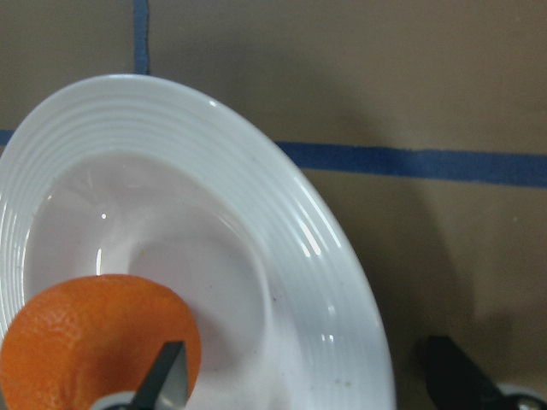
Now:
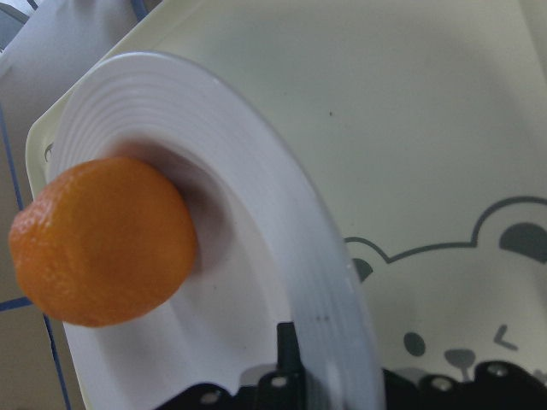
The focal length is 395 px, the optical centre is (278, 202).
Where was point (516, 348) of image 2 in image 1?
out of view
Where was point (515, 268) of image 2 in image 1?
out of view
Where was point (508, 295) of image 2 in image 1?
out of view
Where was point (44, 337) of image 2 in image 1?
out of view
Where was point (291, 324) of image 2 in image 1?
moved
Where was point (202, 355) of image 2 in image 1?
out of view
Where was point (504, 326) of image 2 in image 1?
out of view
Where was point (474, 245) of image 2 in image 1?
out of view
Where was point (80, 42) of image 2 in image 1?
out of view
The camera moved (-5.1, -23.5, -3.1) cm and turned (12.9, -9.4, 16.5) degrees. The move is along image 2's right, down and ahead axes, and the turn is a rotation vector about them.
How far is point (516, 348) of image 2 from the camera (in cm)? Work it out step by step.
Same point in image 1: out of view, so can't triangulate
Estimated depth ~ 14.7 cm
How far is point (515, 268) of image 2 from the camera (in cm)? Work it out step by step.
Same point in image 1: out of view, so can't triangulate
Estimated depth ~ 14.5 cm
